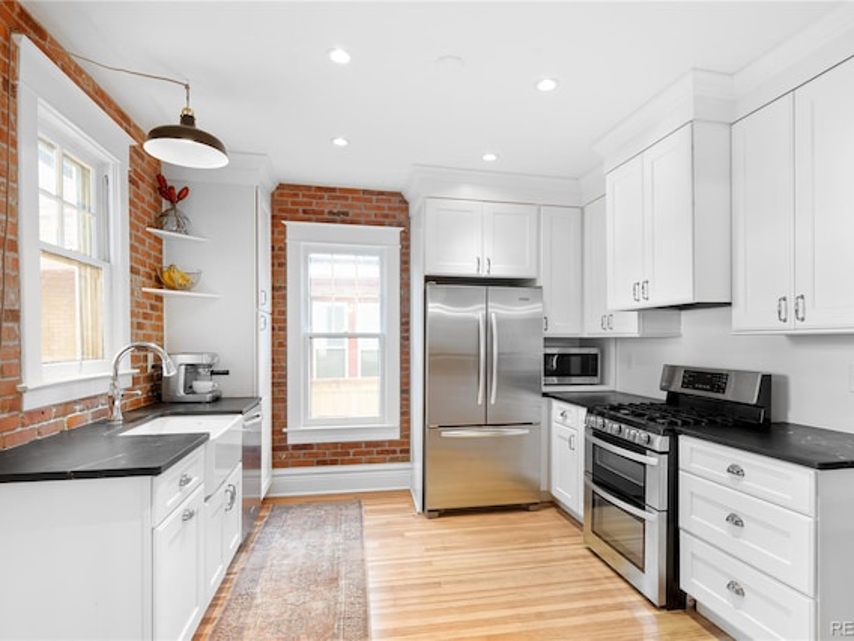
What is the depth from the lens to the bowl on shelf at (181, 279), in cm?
323.8
